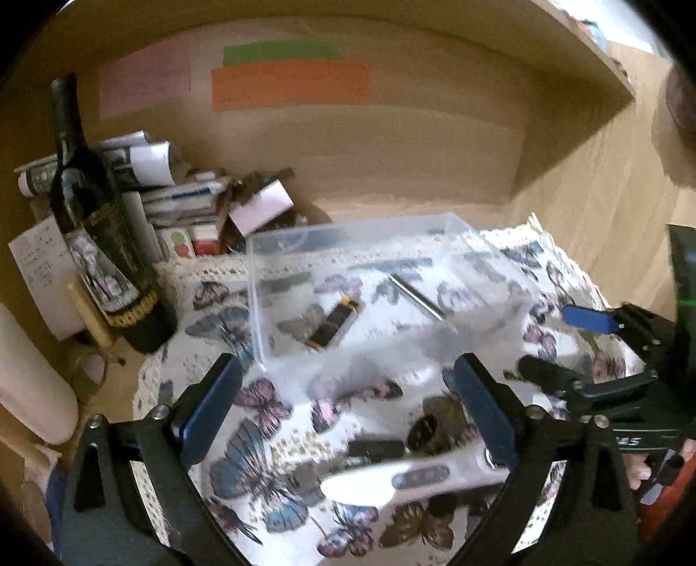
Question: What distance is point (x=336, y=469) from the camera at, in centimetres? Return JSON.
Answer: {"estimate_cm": 16.1}

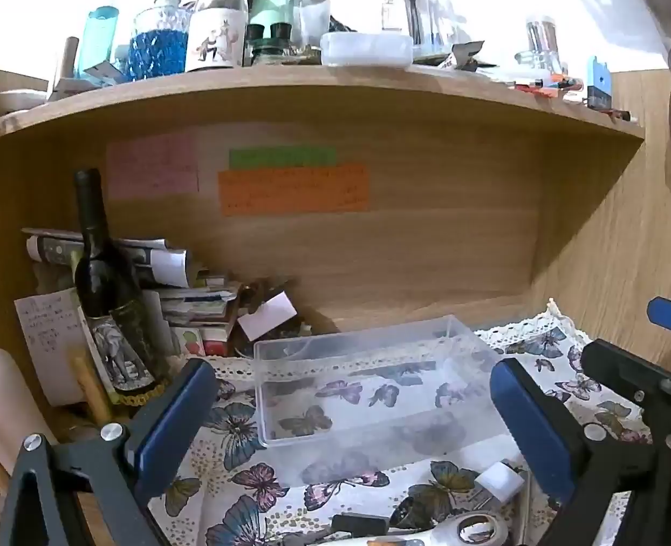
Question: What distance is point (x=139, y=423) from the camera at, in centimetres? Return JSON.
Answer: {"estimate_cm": 7.0}

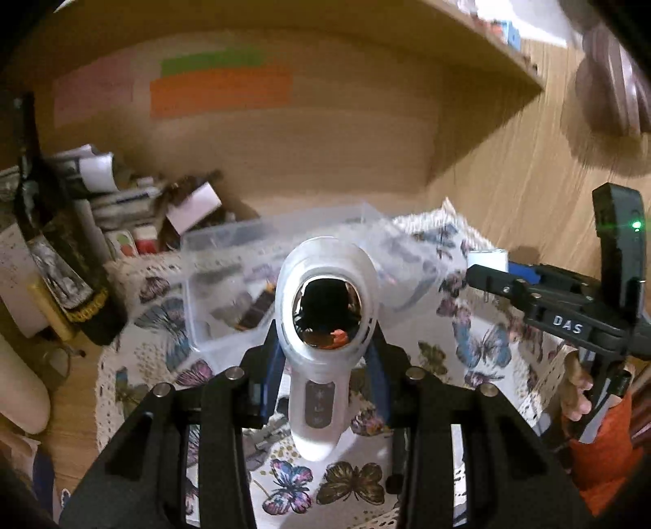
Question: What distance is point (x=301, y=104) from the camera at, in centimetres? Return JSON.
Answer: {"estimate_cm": 32.2}

